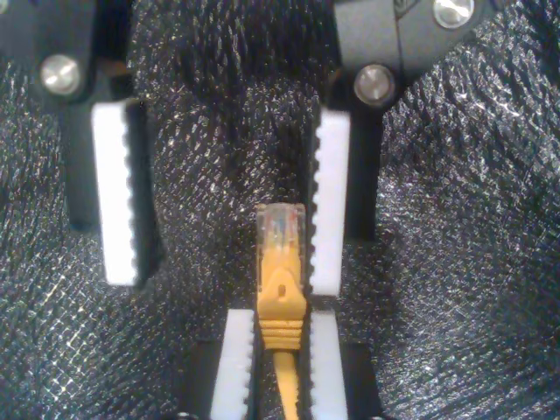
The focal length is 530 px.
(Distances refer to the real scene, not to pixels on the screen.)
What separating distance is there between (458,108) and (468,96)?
11 millimetres

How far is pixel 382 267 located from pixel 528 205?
0.356 ft

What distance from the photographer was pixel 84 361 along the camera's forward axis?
0.396m

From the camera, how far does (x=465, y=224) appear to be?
373mm

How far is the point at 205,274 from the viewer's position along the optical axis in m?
0.389

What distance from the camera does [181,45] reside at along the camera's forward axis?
1.310 feet

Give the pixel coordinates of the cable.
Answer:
(282,305)

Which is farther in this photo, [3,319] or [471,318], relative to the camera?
[3,319]

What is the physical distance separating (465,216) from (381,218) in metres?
0.058

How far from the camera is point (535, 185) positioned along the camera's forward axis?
1.215 ft

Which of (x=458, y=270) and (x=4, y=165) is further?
(x=4, y=165)

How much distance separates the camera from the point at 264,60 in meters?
0.393

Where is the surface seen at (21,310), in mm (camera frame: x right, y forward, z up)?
(-201, 407, -78)

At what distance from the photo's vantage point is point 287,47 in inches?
15.43

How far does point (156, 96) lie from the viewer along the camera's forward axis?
39.9 centimetres

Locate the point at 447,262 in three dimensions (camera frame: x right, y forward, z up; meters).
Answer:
(0.112, 0.373, -0.038)

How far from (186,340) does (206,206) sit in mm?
98
